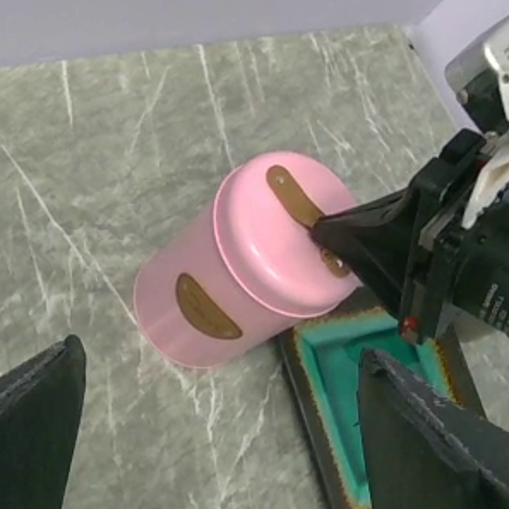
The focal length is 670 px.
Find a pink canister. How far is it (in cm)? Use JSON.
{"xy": [242, 275], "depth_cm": 40.3}
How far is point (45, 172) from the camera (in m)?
0.525
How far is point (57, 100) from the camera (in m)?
0.555
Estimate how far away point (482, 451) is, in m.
0.088
